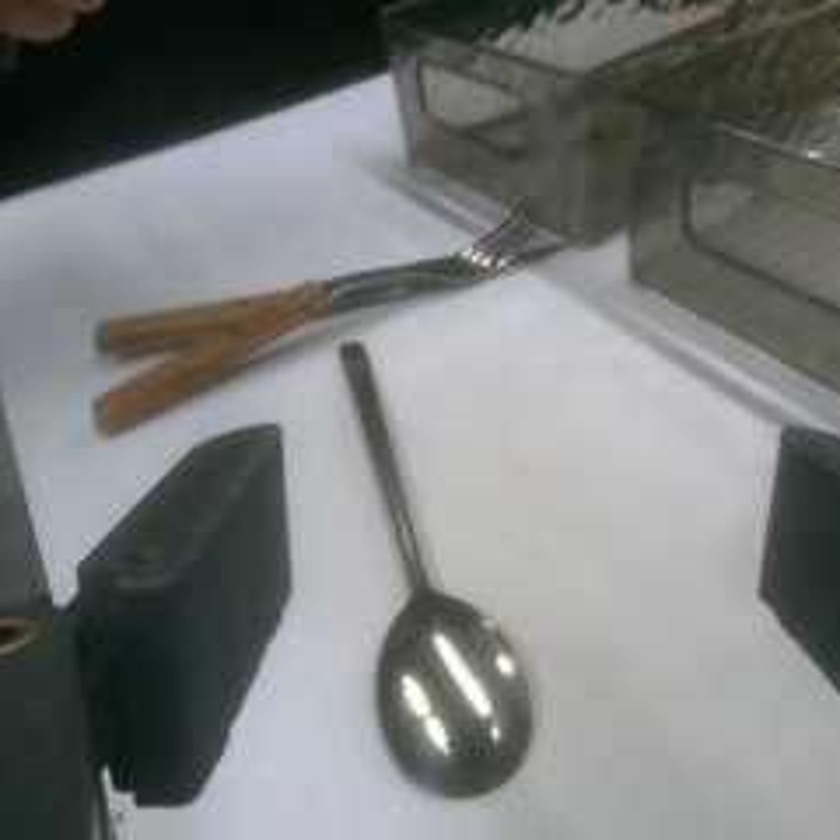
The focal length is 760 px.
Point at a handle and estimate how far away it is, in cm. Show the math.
Location: (208, 358)
Opposite edges: (100, 418), (328, 296)
Apparent size = √((328 − 100)² + (418 − 296)²) = 259 px
True size ≈ 9.7 cm
Depth = focal length × true size ÷ apparent size = 760 × 9.7 ÷ 259 = 28.5 cm
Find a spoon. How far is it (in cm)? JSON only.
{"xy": [449, 673], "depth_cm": 19.4}
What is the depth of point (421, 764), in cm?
18.0
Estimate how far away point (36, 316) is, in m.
0.356
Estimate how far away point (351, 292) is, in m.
0.314
